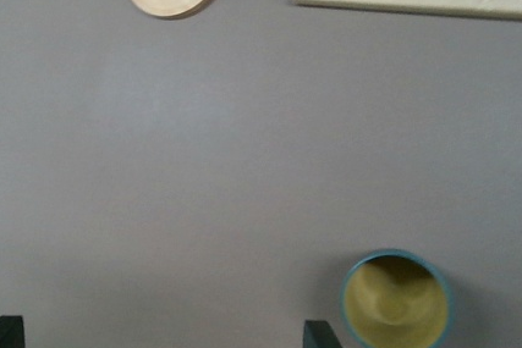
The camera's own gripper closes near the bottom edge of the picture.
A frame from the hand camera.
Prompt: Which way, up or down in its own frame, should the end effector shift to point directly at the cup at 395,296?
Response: Shift down.

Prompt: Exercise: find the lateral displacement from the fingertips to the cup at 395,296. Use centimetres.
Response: It's 20.4 cm to the right.

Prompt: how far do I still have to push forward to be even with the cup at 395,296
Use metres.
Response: The cup at 395,296 is 0.285 m ahead.

